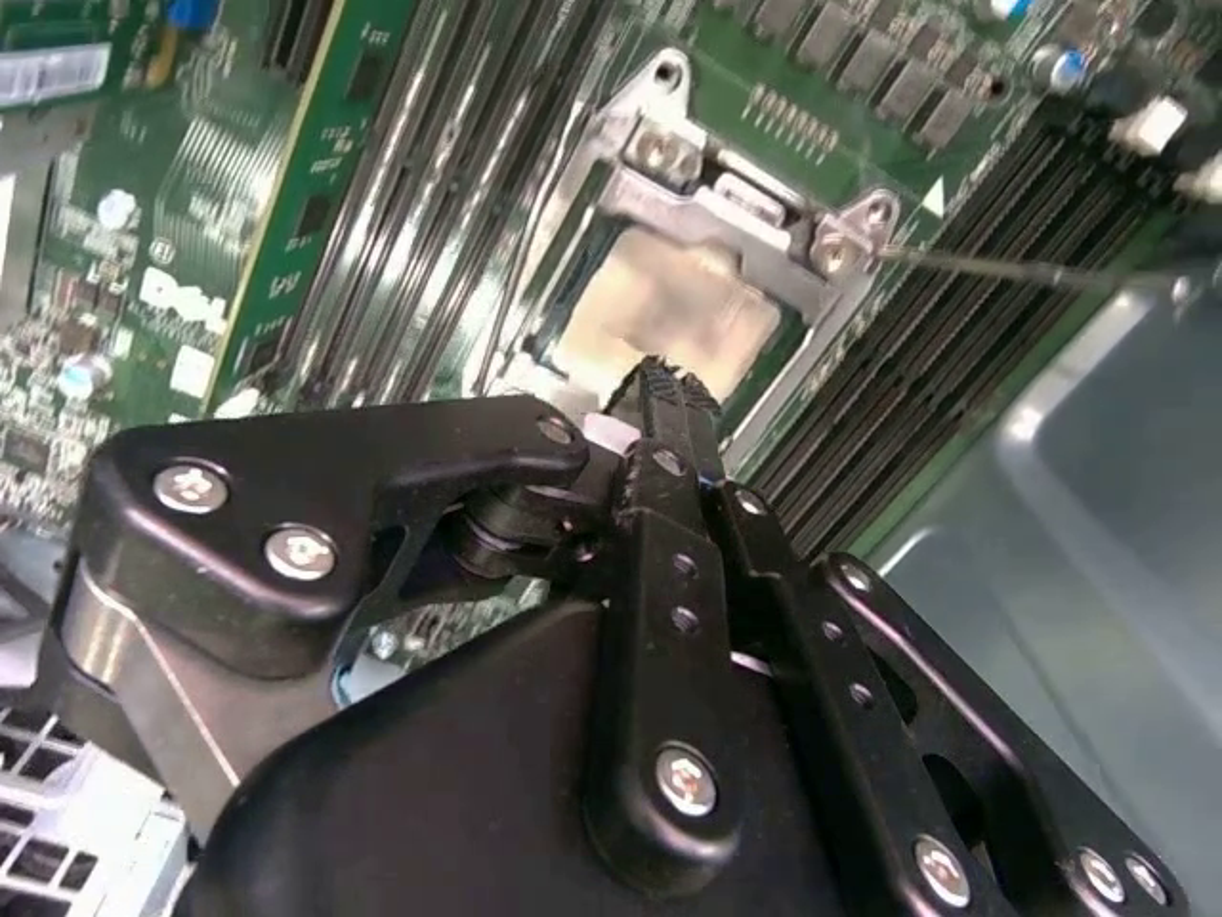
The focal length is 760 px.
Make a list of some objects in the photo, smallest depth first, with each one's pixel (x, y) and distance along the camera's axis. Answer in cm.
- black memory slot: [298, 29]; 14.1 cm
- silver capacitor: [1058, 69]; 14.8 cm
- gray metal panel: [1074, 554]; 16.5 cm
- green motherboard: [184, 241]; 17.1 cm
- silver capacitor: [83, 377]; 18.2 cm
- black memory slot: [925, 373]; 19.0 cm

